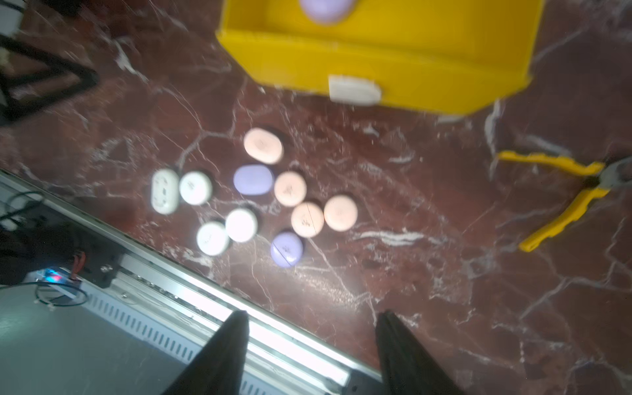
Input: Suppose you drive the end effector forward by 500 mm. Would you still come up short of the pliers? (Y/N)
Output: N.
